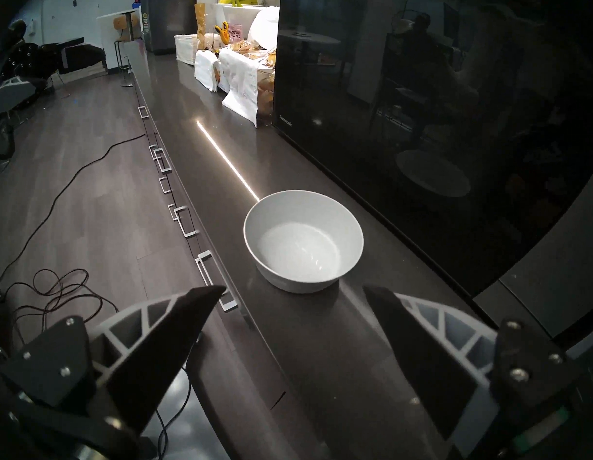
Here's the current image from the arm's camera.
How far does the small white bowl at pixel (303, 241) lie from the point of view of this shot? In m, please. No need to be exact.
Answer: Around 0.28 m.
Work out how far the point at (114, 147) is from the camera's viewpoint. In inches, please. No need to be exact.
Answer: Around 74 in.
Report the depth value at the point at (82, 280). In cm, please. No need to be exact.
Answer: Around 107 cm.
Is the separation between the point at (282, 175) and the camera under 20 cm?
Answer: No.
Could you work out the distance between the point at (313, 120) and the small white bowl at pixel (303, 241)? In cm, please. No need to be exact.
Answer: Around 19 cm.
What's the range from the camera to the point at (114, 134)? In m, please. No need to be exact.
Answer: Around 2.03 m.
